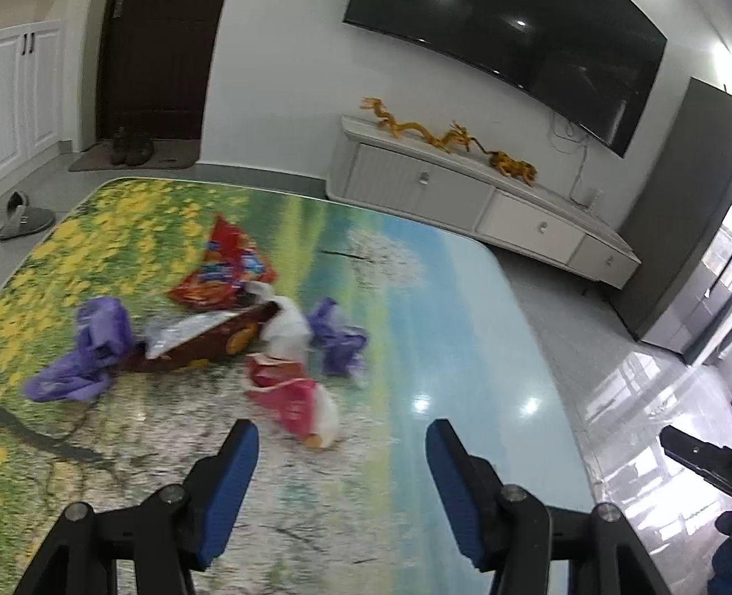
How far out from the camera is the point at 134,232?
0.313m

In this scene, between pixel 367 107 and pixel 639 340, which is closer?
pixel 367 107

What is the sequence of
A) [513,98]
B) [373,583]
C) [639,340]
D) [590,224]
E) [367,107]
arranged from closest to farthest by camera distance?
[373,583], [367,107], [513,98], [590,224], [639,340]

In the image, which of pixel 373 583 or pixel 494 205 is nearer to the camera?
pixel 373 583

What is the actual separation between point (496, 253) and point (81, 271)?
1.747m

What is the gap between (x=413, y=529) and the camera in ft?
0.577

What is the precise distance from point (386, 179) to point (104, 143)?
6.161 ft

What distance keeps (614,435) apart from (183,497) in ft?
4.611

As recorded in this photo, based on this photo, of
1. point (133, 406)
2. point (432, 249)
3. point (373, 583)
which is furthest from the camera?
point (432, 249)

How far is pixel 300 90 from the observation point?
125.0cm

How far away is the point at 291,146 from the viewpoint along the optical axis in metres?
1.414

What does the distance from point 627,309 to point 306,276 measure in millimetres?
2169

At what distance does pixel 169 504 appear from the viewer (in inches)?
2.37

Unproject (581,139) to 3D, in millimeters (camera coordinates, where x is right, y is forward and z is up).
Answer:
(1137, 1438, 860)

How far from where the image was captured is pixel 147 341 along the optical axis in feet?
0.619

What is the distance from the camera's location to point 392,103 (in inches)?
52.07

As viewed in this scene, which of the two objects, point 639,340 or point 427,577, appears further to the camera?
point 639,340

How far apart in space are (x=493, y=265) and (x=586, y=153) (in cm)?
162.3

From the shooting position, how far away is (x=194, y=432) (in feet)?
0.600

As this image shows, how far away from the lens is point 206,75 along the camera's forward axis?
1.563 m

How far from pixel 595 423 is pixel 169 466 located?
1302 mm

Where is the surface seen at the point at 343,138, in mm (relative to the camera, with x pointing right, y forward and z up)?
(-75, 1224, 608)

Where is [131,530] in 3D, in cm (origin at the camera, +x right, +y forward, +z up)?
(-5.5, 5.4, -5.4)
